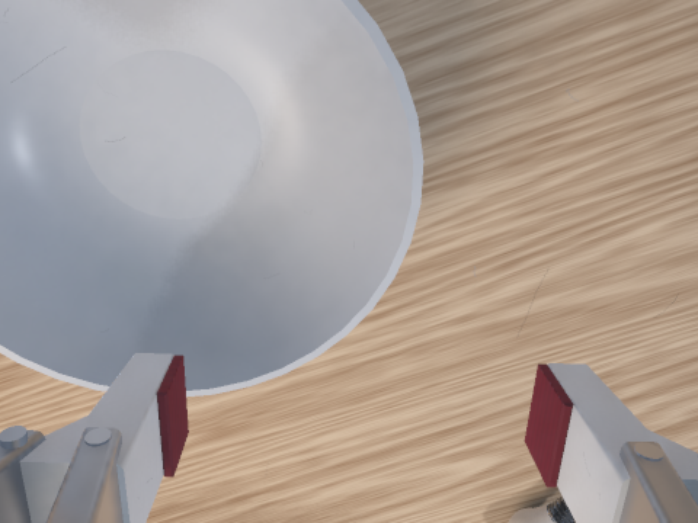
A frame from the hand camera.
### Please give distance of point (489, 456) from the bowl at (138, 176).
24.0 centimeters

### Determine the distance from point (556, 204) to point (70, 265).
19.2 centimeters

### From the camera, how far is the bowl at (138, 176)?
21.6 centimeters

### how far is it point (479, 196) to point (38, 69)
16.6 centimeters

